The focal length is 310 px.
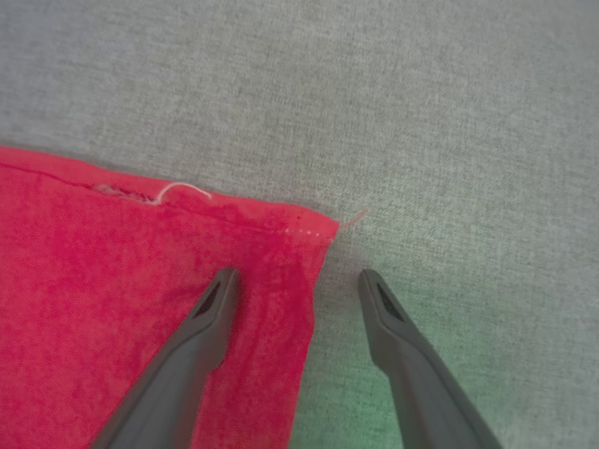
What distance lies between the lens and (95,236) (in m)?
0.097

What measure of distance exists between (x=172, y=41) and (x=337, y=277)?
110 millimetres

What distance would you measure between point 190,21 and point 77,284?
0.107 metres

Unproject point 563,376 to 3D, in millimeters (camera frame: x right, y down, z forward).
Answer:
(98, 56, 111)

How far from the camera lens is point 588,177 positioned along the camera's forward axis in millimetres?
130

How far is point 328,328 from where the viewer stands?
0.104 m

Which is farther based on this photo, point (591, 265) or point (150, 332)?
point (591, 265)

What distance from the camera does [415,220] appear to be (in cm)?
11.5

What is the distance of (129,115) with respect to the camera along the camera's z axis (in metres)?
0.108

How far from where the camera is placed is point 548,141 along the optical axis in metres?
0.130

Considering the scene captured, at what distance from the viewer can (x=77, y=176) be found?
3.89 inches

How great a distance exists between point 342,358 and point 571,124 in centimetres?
14.2

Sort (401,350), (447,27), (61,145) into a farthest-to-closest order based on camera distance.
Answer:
(447,27)
(61,145)
(401,350)

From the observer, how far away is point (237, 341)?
96mm

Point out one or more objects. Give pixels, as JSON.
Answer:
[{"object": "loose thread", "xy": [164, 191]}]

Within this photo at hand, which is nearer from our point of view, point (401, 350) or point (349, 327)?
point (401, 350)

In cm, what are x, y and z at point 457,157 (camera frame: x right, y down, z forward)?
(6.2, -2.6, 12.2)

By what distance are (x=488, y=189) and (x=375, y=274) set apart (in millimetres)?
61
